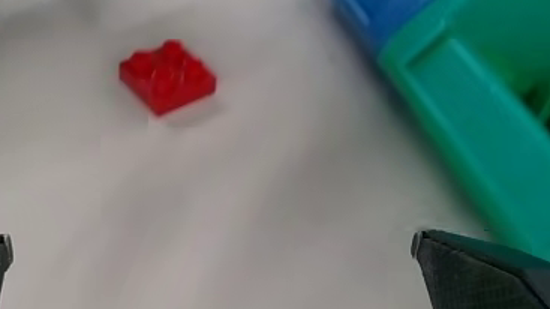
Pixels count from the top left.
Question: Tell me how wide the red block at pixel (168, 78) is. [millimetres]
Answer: Roughly 33 mm.

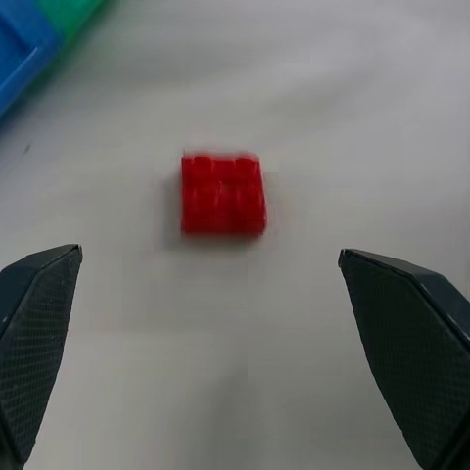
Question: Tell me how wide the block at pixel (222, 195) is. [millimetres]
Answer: Roughly 32 mm.

